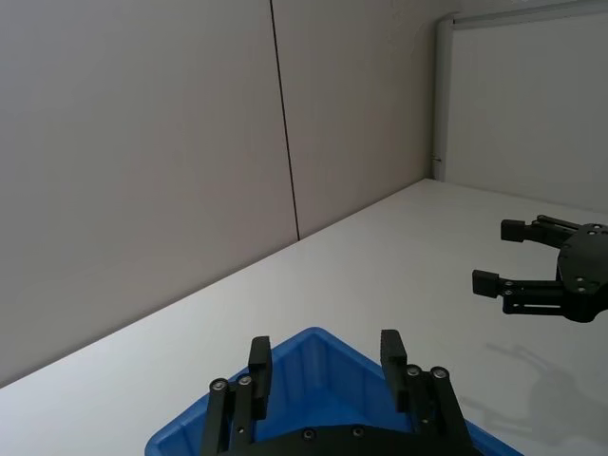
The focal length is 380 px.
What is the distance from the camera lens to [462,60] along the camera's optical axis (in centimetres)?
77.8

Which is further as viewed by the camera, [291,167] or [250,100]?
[291,167]

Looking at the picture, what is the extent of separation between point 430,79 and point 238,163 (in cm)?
53.6

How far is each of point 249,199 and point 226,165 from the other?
2.72 inches

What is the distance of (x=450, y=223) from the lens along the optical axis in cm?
69.7

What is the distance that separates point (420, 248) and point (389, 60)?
0.381 meters

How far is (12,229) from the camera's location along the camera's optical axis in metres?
0.390

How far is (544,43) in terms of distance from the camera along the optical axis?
2.169 ft

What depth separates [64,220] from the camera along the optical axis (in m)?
0.420

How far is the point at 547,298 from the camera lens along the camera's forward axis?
0.798 feet

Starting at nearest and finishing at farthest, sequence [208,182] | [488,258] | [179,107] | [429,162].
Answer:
[179,107]
[208,182]
[488,258]
[429,162]

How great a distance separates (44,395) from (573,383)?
0.544 m

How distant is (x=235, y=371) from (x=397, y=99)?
625mm

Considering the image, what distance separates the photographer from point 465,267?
0.561m

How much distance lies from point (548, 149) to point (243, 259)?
1.999 feet

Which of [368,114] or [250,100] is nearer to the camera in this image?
[250,100]

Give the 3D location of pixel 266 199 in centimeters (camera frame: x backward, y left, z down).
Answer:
(-61.6, 6.4, -3.8)

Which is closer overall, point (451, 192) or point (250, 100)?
point (250, 100)

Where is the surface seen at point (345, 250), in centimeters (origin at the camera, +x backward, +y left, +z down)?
(-63.8, -6.7, 4.7)

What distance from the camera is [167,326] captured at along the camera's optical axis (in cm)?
48.8

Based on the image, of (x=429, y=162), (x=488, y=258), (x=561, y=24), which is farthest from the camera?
(x=429, y=162)

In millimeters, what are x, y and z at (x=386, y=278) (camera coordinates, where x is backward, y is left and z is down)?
(-554, -119, 83)

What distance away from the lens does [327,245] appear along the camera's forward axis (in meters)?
0.659
